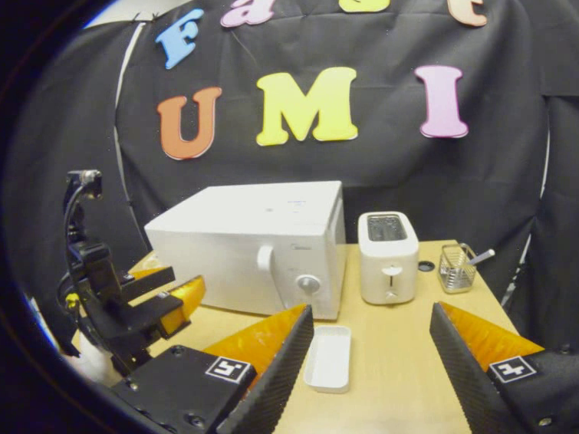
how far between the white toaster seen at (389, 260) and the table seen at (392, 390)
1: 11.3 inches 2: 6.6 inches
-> 1
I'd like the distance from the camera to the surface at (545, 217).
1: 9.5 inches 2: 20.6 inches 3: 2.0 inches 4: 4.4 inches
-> 2
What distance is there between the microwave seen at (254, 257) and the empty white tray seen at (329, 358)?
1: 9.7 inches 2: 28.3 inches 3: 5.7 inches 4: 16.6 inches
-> 1
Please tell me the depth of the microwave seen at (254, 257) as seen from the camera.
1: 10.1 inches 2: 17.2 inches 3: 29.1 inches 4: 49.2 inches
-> 2
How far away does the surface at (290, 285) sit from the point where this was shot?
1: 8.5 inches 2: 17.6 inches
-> 2
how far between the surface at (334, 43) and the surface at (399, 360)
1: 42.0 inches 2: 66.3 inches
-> 1
